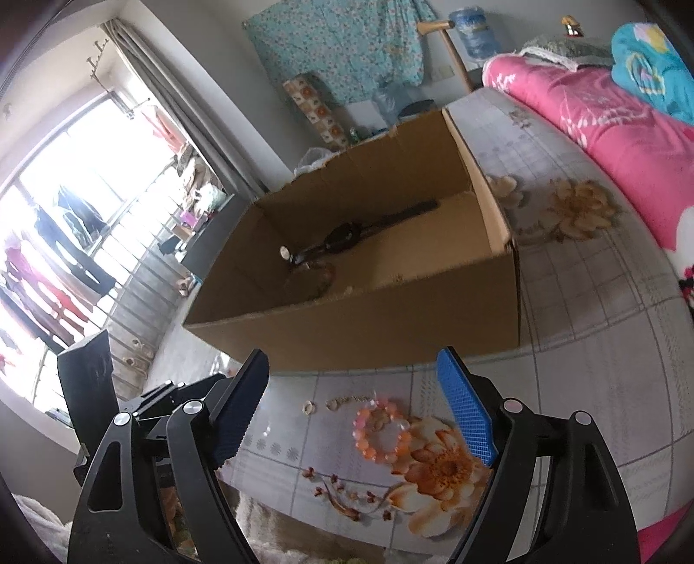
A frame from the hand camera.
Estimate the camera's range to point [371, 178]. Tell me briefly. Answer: 0.309 m or so.
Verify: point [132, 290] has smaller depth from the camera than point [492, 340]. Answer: no
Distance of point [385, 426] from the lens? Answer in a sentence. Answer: That's 0.190 m.
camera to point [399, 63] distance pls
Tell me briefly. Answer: Depth: 1.389 m.
